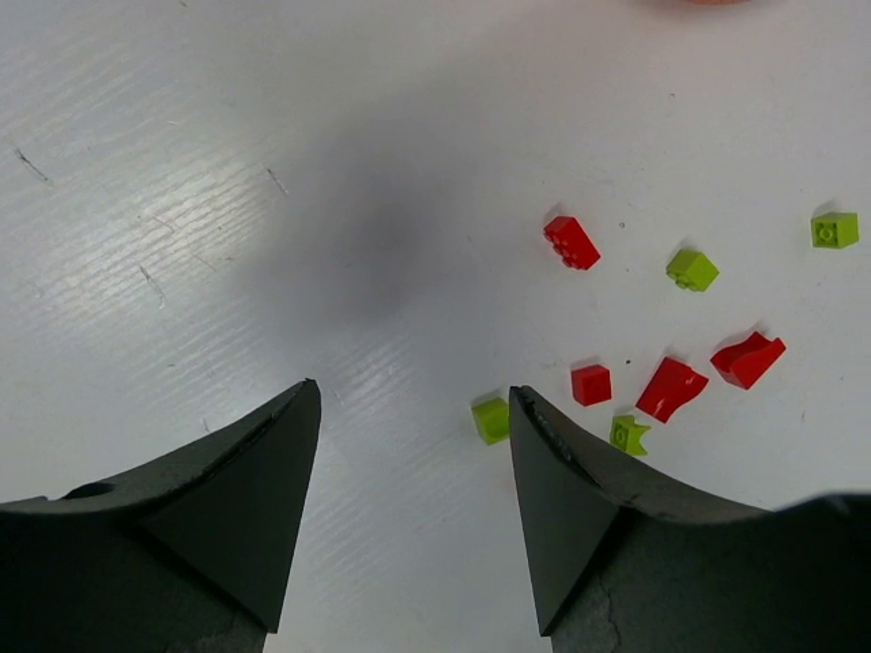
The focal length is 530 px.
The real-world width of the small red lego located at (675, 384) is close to twenty-two millimetres.
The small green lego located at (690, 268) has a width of twenty-one millimetres.
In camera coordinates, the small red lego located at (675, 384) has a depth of two hundred seventy-four millimetres.
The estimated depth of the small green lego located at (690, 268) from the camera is two hundred fifty-nine millimetres.
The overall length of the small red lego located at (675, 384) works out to thirty-two millimetres.
